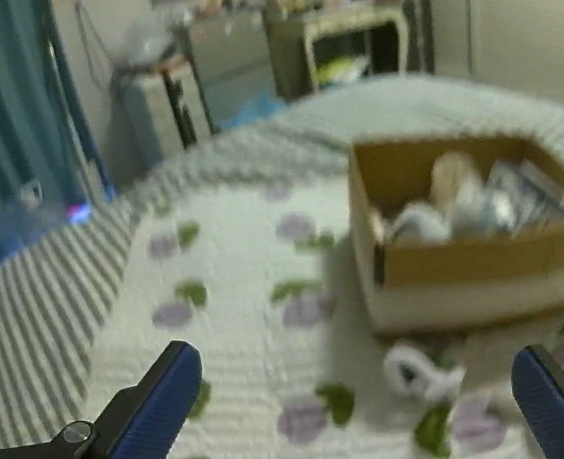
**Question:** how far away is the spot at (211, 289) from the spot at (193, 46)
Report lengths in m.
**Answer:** My estimate is 1.569 metres.

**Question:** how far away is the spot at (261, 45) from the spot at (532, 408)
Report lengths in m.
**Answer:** My estimate is 2.057 metres.

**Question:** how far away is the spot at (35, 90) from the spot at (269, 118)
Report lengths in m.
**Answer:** My estimate is 1.641 metres.

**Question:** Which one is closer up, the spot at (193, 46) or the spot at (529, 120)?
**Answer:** The spot at (529, 120) is closest.

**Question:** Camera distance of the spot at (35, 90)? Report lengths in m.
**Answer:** I'd say 1.714 metres.

